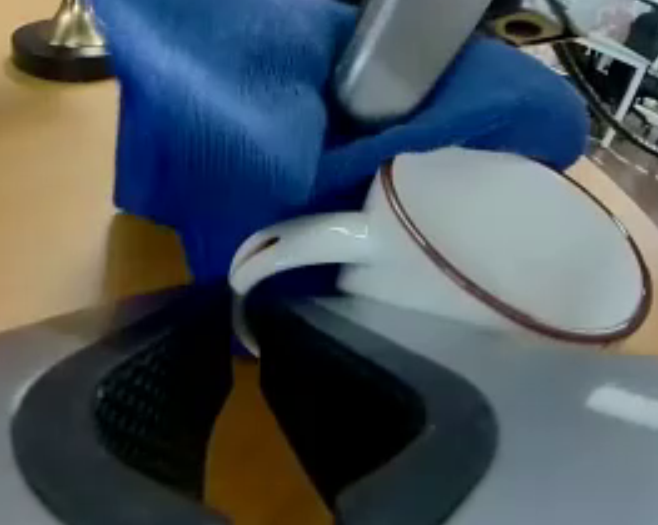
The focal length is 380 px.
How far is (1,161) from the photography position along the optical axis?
0.542 ft

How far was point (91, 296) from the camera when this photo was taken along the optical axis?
0.146 metres

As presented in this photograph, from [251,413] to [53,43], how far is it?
1.030 ft

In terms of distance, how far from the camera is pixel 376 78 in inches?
3.76

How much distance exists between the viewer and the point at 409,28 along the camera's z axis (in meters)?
0.092

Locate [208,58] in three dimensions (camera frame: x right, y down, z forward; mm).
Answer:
(-28, -48, 78)

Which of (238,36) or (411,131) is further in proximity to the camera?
(411,131)

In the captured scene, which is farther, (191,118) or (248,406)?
(248,406)

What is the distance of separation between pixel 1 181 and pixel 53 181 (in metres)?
0.031

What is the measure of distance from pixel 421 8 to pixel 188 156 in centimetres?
7.7

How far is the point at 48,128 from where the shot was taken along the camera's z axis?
19.6 centimetres

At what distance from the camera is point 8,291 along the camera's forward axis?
130 mm

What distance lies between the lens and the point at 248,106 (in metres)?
0.084

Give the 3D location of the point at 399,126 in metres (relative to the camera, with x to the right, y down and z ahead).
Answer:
(0.021, -0.037, 0.103)

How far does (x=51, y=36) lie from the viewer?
0.731 feet

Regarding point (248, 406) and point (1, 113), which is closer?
point (248, 406)

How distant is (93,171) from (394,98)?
17.8 centimetres

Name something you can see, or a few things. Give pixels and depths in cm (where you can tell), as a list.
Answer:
- white mug [516, 256]
- cloth [226, 91]: 8.1 cm
